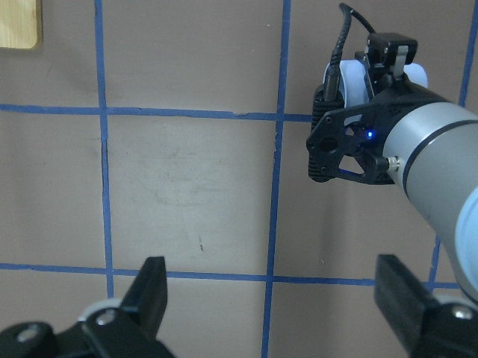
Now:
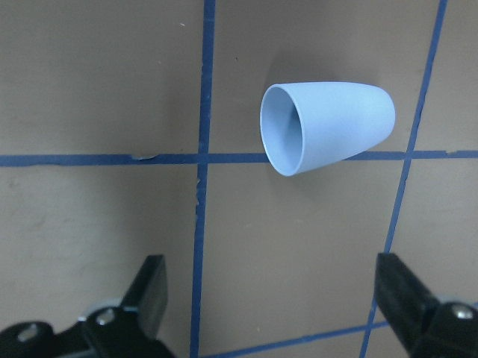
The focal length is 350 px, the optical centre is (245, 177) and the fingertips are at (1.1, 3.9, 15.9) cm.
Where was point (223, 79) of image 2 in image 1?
[295, 60]
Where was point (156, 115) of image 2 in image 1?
[250, 85]
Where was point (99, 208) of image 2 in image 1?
[211, 147]
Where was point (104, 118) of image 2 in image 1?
[218, 87]
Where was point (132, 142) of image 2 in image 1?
[234, 103]
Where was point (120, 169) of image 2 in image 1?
[225, 121]
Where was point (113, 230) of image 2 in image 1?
[218, 163]
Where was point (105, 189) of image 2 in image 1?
[215, 134]
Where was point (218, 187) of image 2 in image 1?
[290, 139]
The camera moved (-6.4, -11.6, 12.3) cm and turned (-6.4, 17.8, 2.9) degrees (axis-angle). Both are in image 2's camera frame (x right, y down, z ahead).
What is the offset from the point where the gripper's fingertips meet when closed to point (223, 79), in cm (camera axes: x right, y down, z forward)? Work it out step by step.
In image 1: (295, 60)
Lens distortion: small
Without the rotation = (295, 60) rotated by (6.4, -17.8, -2.9) degrees = (178, 14)
Parallax in y = 14 − 79 = -65 px
Pixels from centre = 14 − 177 = -163 px
Depth = (focal length × move down − pixels from centre × move ahead) / parallax = (350 × (-11.6) − (-163) × 12.3) / (-65) = (-4060 − (-2004.9)) / (-65) = -2055.1 / (-65) = 31.6 cm
Right of the camera = (x − centre x) × depth / focal length = (223 − 245) × 31.6 / 350 = -2.0 cm
Down from the camera = (y − centre y) × depth / focal length = (79 − 177) × 31.6 / 350 = -8.8 cm
Offset = (right, down, depth) − fingertips = (-2.0, -8.8, 31.6) − (1.1, 3.9, 15.9) = (-3.1, -12.7, 15.7) cm
Is that point where the fingertips would close? no
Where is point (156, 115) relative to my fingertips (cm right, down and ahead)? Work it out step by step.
In image 1: (250, 85)
Lens distortion: small
Without the rotation = (250, 85) rotated by (6.4, -17.8, -2.9) degrees = (130, 39)
Parallax in y = 39 − 115 = -76 px
Pixels from centre = 39 − 177 = -138 px
Depth = (focal length × move down − pixels from centre × move ahead) / parallax = (350 × (-11.6) − (-138) × 12.3) / (-76) = (-4060 − (-1697.4)) / (-76) = -2362.6 / (-76) = 31.1 cm
Right of the camera = (x − centre x) × depth / focal length = (156 − 245) × 31.1 / 350 = -7.9 cm
Down from the camera = (y − centre y) × depth / focal length = (115 − 177) × 31.1 / 350 = -5.5 cm
Offset = (right, down, depth) − fingertips = (-7.9, -5.5, 31.1) − (1.1, 3.9, 15.9) = (-9.0, -9.4, 15.2) cm
Is that point where the fingertips would close? no
